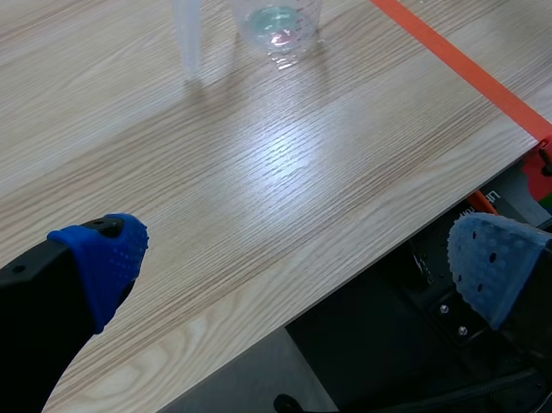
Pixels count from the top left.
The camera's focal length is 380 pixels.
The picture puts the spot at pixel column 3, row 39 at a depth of 0.366 m.
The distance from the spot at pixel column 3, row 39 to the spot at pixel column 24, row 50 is 0.030 m.
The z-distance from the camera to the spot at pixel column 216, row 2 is 0.374 m.
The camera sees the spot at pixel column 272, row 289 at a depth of 0.255 m.
